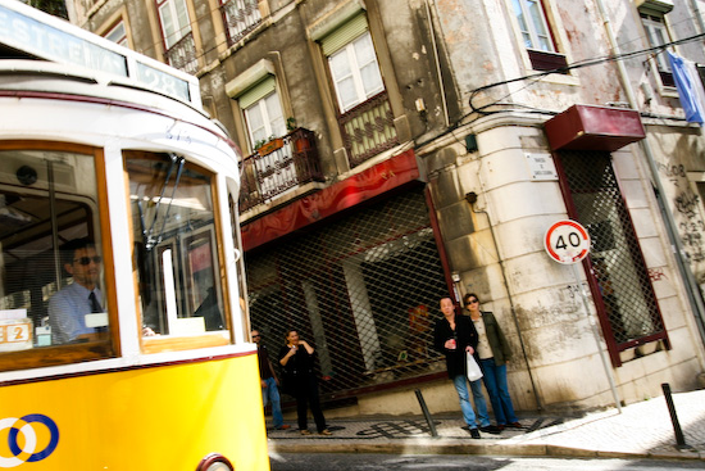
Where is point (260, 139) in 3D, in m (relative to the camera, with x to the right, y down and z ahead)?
(-1.99, -2.03, 12.95)

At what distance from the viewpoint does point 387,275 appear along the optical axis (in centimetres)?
1071

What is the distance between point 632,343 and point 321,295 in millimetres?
5336

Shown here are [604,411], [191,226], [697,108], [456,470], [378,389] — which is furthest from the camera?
[697,108]

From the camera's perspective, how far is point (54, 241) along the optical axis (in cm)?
273

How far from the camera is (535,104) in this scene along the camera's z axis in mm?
10140

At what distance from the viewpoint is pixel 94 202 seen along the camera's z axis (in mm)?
2784

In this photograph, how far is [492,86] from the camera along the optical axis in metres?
9.61

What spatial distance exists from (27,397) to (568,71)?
34.0ft

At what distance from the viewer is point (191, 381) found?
2824 mm

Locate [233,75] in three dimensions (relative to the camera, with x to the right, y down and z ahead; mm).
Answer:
(-2598, -3440, 13160)

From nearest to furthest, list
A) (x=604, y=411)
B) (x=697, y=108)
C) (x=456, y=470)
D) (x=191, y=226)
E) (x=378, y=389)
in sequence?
(x=191, y=226) < (x=456, y=470) < (x=604, y=411) < (x=378, y=389) < (x=697, y=108)

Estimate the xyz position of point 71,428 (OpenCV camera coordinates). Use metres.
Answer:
(-1.20, 0.82, 2.41)

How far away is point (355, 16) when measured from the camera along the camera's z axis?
11.2 meters

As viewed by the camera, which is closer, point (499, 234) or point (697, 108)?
point (499, 234)

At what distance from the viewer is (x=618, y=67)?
12.1 metres

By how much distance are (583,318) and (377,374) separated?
3.57 meters

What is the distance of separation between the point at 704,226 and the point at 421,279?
19.9 ft

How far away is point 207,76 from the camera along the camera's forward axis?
45.4ft

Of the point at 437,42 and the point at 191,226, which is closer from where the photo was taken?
the point at 191,226

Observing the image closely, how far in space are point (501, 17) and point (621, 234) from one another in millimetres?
4189

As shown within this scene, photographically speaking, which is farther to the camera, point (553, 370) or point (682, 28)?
point (682, 28)

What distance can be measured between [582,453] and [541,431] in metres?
0.98
